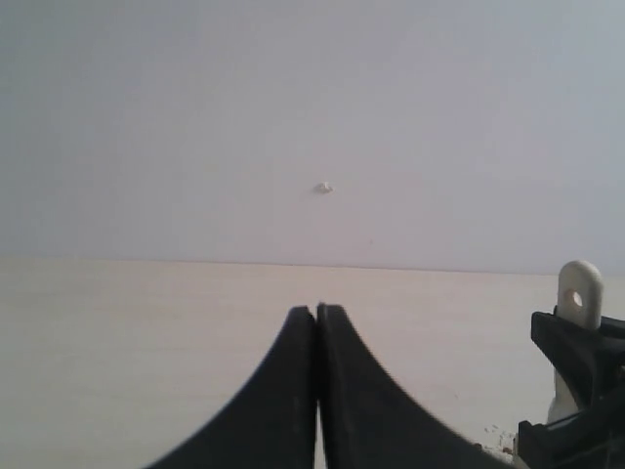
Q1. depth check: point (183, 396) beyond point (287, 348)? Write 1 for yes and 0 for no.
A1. 1

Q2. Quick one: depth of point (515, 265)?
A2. 76.3 centimetres

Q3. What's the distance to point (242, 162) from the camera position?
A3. 64.3 centimetres

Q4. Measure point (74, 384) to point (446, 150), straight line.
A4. 52.2 centimetres

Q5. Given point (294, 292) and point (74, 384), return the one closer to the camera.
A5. Point (74, 384)

